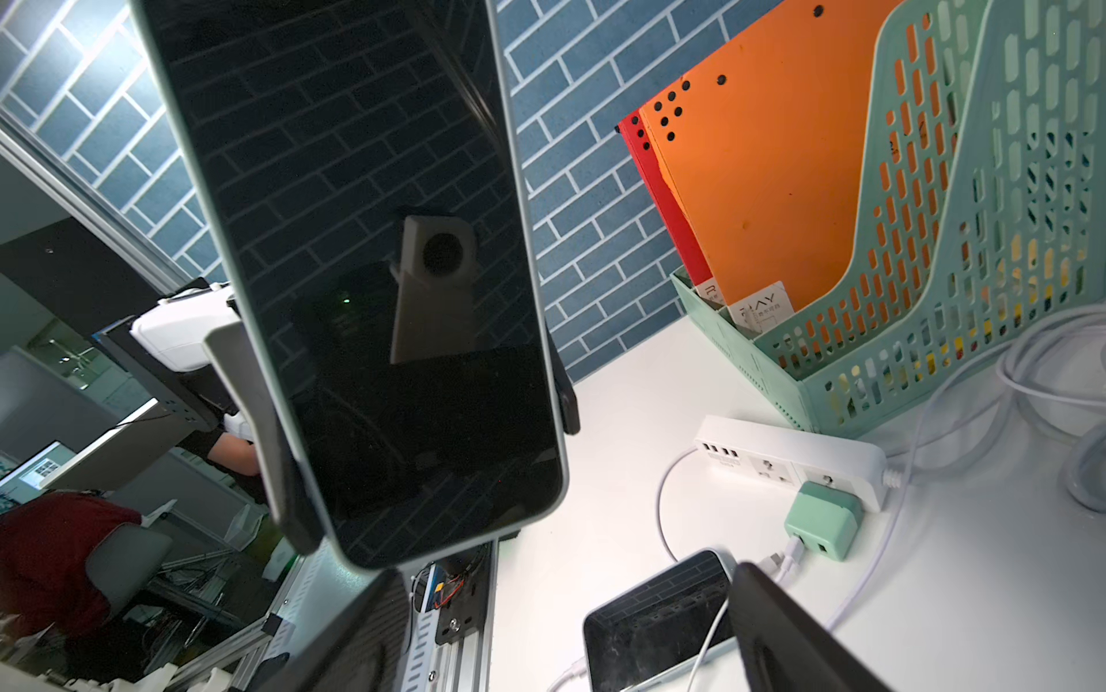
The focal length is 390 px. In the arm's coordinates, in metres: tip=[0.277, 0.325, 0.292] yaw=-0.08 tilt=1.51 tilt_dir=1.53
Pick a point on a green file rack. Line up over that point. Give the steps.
Green file rack: pixel (986, 269)
Spot straight below the gripper: below the image
Offset right in the image ≈ 0.282 m
Offset up in the image ≈ 0.238 m
Image right, in the arm's axes = (cos(yaw), sin(yaw)) = (cos(-0.08), sin(-0.08)) = (0.997, -0.080)
Image up, in the arm's axes = (-sin(yaw), cos(yaw)) = (0.080, 0.997)
Move = offset right × image right + offset up × image up = 0.282 × (0.997, -0.080) + 0.238 × (0.080, 0.997) = (0.300, 0.215) m
New position = tip + move = (0.277, 0.325) + (0.300, 0.215) = (0.577, 0.540) m
Distance to move = √(0.300² + 0.215²) = 0.369 m
Lined up to begin with (within 0.02 m)? 0.369 ≥ 0.02, so no
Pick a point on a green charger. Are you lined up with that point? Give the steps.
Green charger: pixel (822, 526)
Spot straight below the gripper: below the image
Offset right in the image ≈ 0.092 m
Offset up in the image ≈ 0.143 m
Image right, in the arm's axes = (cos(yaw), sin(yaw)) = (cos(-0.08), sin(-0.08)) = (0.997, -0.080)
Image up, in the arm's axes = (-sin(yaw), cos(yaw)) = (0.080, 0.997)
Move = offset right × image right + offset up × image up = 0.092 × (0.997, -0.080) + 0.143 × (0.080, 0.997) = (0.103, 0.135) m
New position = tip + move = (0.277, 0.325) + (0.103, 0.135) = (0.380, 0.460) m
Distance to move = √(0.103² + 0.135²) = 0.170 m
Lined up (within 0.02 m)? 0.170 ≥ 0.02, so no
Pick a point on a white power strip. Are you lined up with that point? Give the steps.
White power strip: pixel (788, 454)
Spot straight below the gripper: below the image
Offset right in the image ≈ 0.096 m
Offset up in the image ≈ 0.192 m
Image right, in the arm's axes = (cos(yaw), sin(yaw)) = (cos(-0.08), sin(-0.08)) = (0.997, -0.080)
Image up, in the arm's axes = (-sin(yaw), cos(yaw)) = (0.080, 0.997)
Move = offset right × image right + offset up × image up = 0.096 × (0.997, -0.080) + 0.192 × (0.080, 0.997) = (0.111, 0.184) m
New position = tip + move = (0.277, 0.325) + (0.111, 0.184) = (0.388, 0.509) m
Distance to move = √(0.111² + 0.184²) = 0.215 m
Lined up (within 0.02 m)? 0.215 ≥ 0.02, so no
